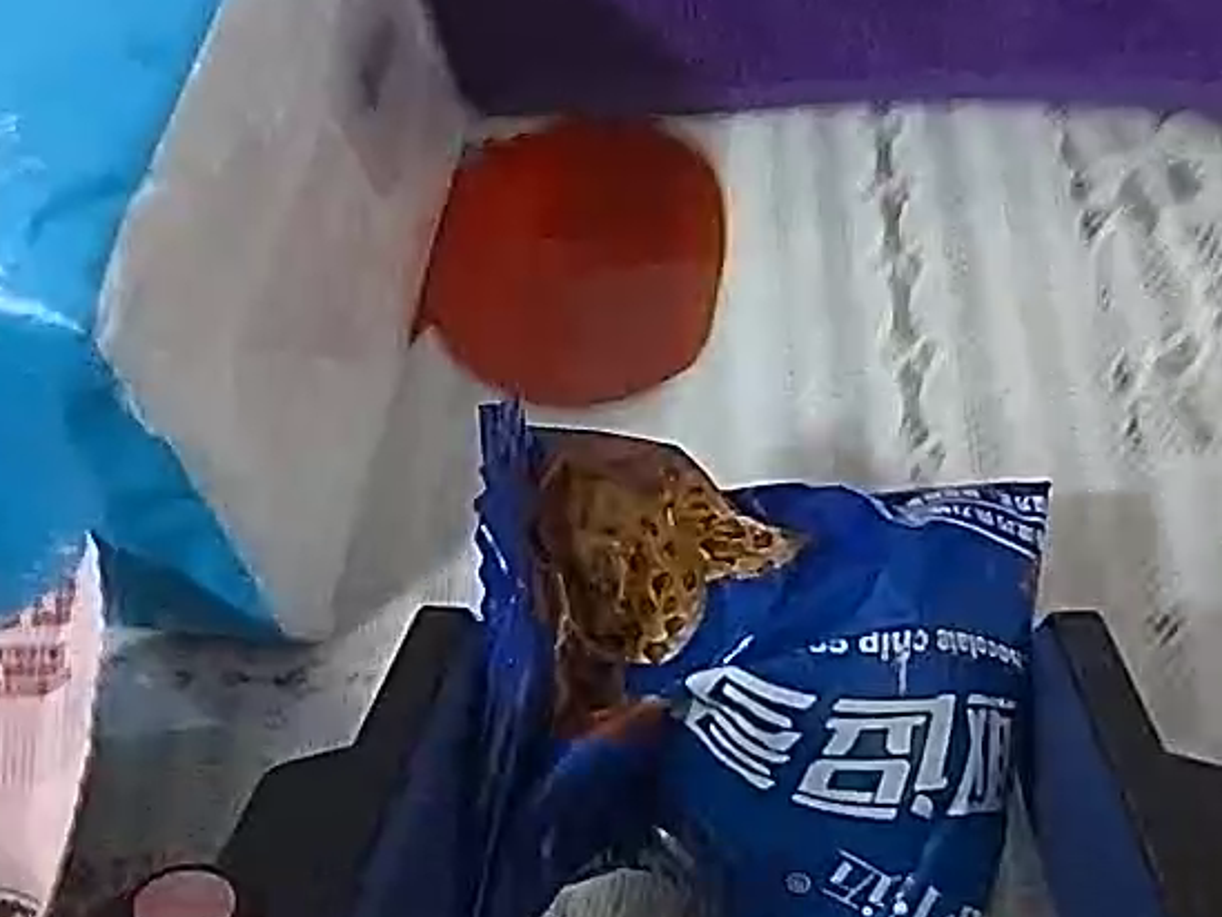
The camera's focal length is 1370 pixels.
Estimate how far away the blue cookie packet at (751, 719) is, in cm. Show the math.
True size: about 4.3 cm
Edges: (485, 695), (1017, 743)
Apparent size = sqrt((1017 - 485)^2 + (743 - 695)^2) = 534 px
Depth = focal length * true size / apparent size = 1370 * 4.3 / 534 = 11.0 cm
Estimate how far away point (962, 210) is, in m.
0.18
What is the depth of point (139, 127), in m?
0.12
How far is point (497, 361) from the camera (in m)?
0.17
